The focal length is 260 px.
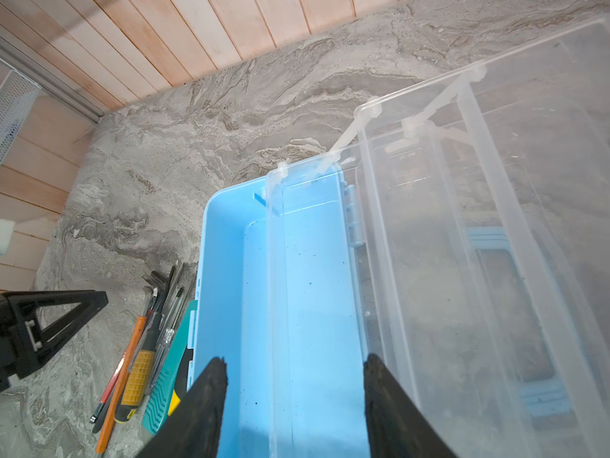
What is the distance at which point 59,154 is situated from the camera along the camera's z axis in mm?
614

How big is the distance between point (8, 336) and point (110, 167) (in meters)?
0.43

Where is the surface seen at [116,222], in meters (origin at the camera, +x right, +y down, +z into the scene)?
(-0.358, -0.012, 0.461)

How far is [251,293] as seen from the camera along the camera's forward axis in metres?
0.30

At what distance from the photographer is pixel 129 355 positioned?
1.050 ft

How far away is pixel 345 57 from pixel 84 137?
712mm

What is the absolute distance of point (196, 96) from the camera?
0.49m

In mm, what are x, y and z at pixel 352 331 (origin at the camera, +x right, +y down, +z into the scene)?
(44, 91, 248)

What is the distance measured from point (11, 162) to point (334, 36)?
2.417ft

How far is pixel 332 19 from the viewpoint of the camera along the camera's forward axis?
1.387 ft

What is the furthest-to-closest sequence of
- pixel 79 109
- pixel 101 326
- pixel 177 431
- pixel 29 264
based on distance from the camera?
1. pixel 79 109
2. pixel 29 264
3. pixel 101 326
4. pixel 177 431

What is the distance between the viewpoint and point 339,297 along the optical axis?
26.2 cm

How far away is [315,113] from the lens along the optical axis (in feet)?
1.17

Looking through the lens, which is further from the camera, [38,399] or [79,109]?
[79,109]

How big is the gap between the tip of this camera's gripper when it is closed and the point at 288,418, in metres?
0.19

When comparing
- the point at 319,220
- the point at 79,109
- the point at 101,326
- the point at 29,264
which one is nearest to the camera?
the point at 319,220

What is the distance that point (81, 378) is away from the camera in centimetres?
37.0

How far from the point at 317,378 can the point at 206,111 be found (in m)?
0.44

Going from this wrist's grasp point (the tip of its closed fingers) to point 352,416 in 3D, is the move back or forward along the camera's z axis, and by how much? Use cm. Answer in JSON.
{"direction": "forward", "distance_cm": 13.3}

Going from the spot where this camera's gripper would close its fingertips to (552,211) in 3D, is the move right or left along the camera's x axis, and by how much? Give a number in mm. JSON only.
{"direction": "right", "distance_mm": 210}

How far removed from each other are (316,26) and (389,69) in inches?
7.53

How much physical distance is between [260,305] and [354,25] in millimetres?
396

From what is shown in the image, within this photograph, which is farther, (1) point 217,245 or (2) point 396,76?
(2) point 396,76

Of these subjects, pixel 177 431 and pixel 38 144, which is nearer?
pixel 177 431

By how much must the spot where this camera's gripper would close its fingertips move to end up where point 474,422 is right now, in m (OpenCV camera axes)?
(0.132, 0.085, 0.104)

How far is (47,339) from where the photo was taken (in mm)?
236

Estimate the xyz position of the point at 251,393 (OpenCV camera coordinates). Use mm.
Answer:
(-57, 159, 263)
